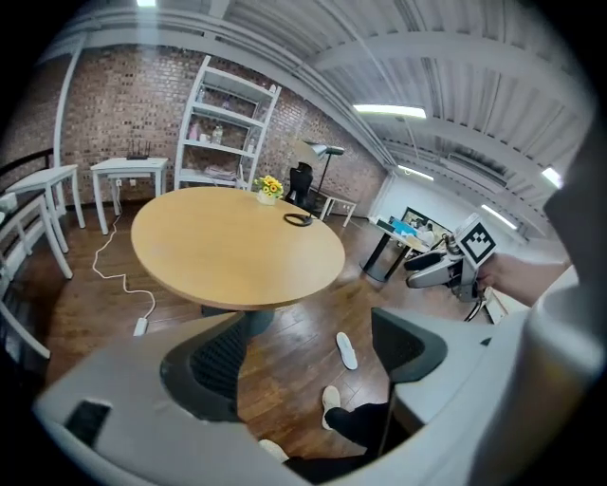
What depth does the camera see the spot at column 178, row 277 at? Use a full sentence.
The picture puts the spot at column 178, row 277 at a depth of 26.8cm.

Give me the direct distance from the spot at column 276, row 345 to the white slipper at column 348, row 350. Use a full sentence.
The 3D distance between the spot at column 276, row 345 and the white slipper at column 348, row 350 comes to 57.6cm.

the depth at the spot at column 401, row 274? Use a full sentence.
The z-distance from the camera to the spot at column 401, row 274 is 262.7cm.

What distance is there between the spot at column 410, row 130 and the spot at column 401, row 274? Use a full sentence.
A string stretched from the spot at column 410, row 130 to the spot at column 401, row 274 would measure 299.8cm.

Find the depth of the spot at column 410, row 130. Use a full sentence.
The distance from the camera to the spot at column 410, row 130 is 206.6cm.

